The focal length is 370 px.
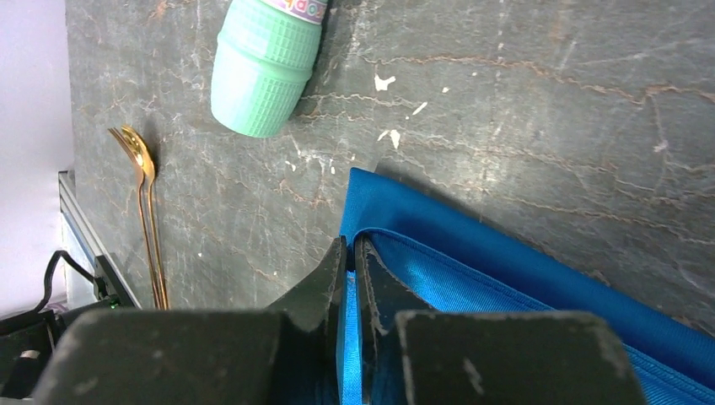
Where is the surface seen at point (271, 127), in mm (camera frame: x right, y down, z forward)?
(-42, -38, 183)

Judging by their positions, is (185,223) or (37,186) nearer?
(185,223)

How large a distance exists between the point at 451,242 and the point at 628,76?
0.256 feet

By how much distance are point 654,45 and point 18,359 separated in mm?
528

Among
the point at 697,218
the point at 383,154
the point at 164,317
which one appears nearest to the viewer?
the point at 164,317

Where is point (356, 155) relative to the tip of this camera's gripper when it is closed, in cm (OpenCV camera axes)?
(0.2, -4.0, 2.9)

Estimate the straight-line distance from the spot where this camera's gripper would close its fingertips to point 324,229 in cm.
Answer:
5.5

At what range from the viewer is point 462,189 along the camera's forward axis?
0.146 m

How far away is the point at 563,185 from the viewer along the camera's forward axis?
0.122 metres

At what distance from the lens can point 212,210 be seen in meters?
0.281

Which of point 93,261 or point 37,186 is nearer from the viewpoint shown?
point 93,261

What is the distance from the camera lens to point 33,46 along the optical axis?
0.495m

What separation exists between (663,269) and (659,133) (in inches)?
1.58

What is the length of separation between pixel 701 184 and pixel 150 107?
372mm

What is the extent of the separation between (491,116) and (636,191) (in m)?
0.051

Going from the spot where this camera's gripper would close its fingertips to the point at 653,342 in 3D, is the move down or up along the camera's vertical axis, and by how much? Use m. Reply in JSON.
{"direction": "down", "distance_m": 0.025}

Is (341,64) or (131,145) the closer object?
(341,64)

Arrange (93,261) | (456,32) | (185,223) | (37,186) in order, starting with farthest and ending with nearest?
(37,186)
(93,261)
(185,223)
(456,32)

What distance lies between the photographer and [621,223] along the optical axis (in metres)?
0.113

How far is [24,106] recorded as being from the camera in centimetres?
52.2

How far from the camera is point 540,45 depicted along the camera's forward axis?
12.0cm

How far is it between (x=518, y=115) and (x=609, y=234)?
4.9cm

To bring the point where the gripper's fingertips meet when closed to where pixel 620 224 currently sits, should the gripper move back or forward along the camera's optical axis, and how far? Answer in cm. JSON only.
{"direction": "back", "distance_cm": 3.6}

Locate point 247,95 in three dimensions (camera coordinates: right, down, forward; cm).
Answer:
(-4.9, -4.9, 16.5)

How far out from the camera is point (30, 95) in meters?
0.521

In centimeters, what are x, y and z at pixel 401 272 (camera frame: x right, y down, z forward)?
(1.9, 2.8, 15.2)

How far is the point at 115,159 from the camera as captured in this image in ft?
1.353
